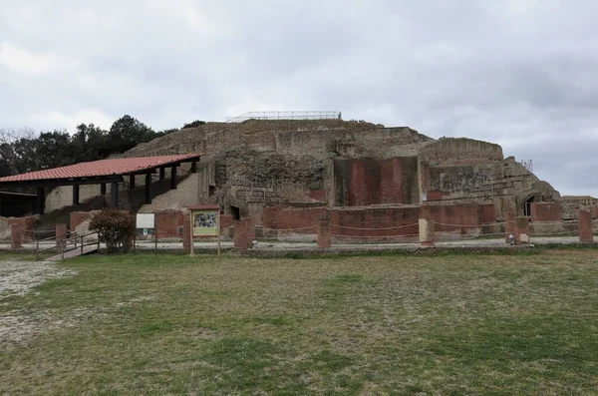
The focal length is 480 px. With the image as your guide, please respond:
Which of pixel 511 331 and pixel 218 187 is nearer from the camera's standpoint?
pixel 511 331

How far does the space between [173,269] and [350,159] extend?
13.5m

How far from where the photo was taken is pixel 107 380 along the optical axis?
4.25 metres

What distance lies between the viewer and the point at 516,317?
6.09 m

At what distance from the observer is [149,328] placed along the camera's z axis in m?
5.99

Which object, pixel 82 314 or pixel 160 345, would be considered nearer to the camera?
pixel 160 345

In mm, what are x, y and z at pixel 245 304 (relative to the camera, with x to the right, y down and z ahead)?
(-818, 1637, 7414)

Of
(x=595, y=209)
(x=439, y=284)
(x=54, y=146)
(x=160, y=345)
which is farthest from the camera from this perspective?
(x=54, y=146)

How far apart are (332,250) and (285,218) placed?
5.61 m

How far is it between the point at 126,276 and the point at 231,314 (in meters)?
4.70

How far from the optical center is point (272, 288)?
28.9ft

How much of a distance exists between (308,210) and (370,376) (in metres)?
14.8

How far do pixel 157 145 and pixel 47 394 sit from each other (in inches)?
1497

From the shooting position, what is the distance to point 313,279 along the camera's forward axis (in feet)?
32.1

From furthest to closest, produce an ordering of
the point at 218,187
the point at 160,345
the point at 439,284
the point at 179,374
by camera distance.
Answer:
1. the point at 218,187
2. the point at 439,284
3. the point at 160,345
4. the point at 179,374

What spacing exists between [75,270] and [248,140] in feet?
84.7

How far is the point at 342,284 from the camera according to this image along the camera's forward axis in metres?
9.05

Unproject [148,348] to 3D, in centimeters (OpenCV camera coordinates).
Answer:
(-162, 161, 517)

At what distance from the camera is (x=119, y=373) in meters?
4.41

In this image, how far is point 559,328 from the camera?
18.0 feet

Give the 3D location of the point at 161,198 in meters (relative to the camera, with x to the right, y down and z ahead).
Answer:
(-8.22, 0.06, 28.97)

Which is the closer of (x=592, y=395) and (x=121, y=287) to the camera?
(x=592, y=395)

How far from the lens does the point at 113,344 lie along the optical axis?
5.36 m
